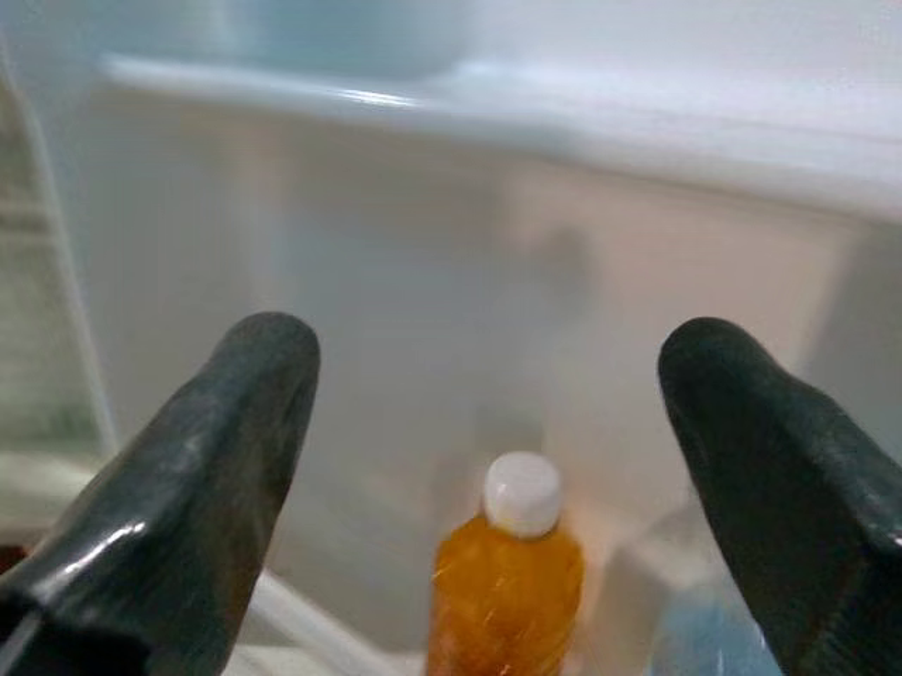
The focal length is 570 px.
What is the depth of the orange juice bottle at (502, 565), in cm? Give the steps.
True size ≈ 5.8 cm
Endpoints: (435, 561), (583, 571)
Size in the image = sqrt((583 - 435)^2 + (571 - 561)^2) = 148 px
Distance = focal length * true size / size in the image = 570 * 5.8 / 148 = 22.3 cm
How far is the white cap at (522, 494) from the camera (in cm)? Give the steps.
True size ≈ 3.2 cm
Endpoints: (522, 452), (522, 537)
Size in the image = 537 - 452 = 85 px
Distance = focal length * true size / size in the image = 570 * 3.2 / 85 = 21.5 cm
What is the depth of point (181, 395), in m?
0.07
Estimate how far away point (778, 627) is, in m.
0.07
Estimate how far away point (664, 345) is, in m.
0.10
